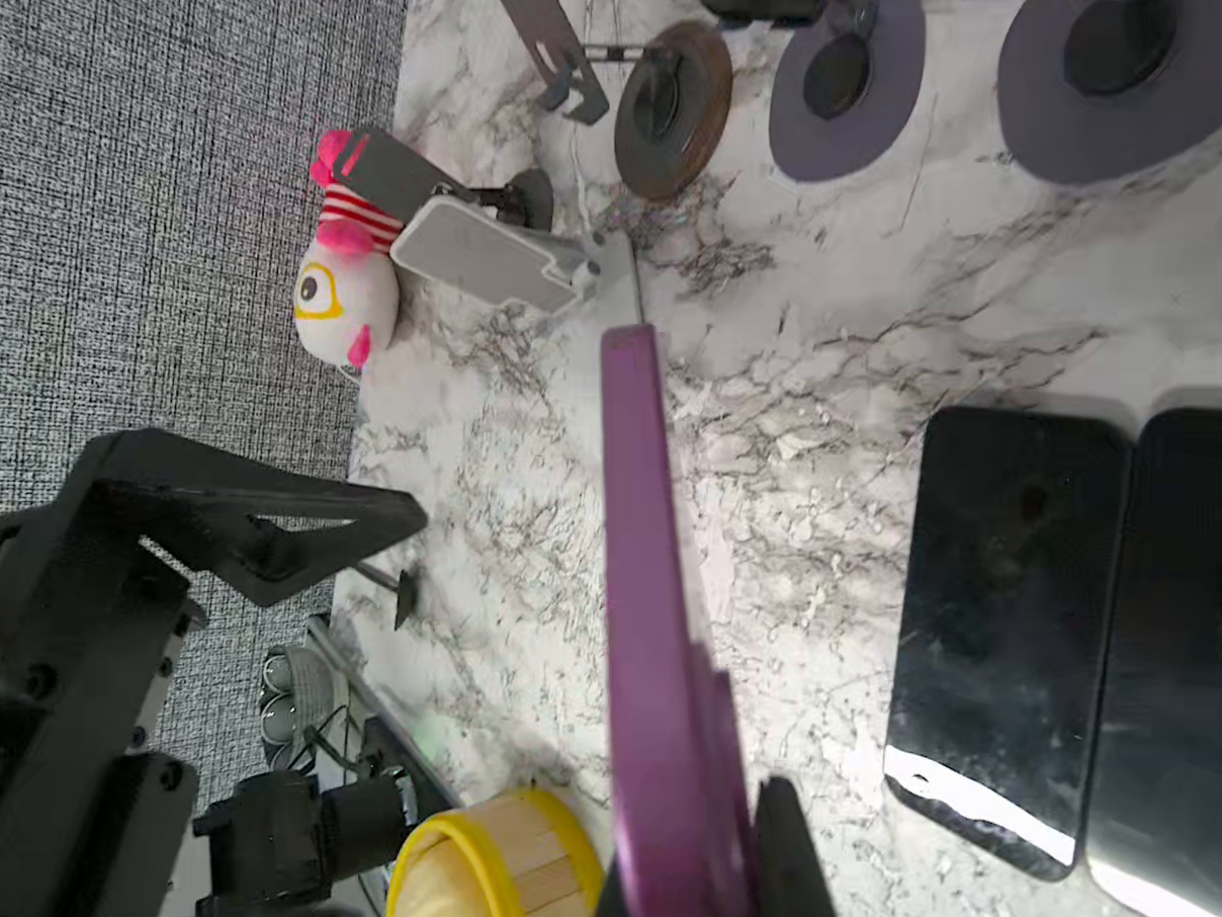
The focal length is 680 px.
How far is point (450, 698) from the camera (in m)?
0.54
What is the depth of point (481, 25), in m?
0.58
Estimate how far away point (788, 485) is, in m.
0.32
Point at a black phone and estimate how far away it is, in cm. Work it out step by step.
Location: (1024, 480)
Edge pixels: (975, 843), (1031, 414)
Span in the image = √((1031 − 975)² + (843 − 414)²) = 433 px
Physical span ≈ 14.5 cm
Distance from the camera = focal length × physical span / span in the image = 680 × 14.5 / 433 = 22.8 cm
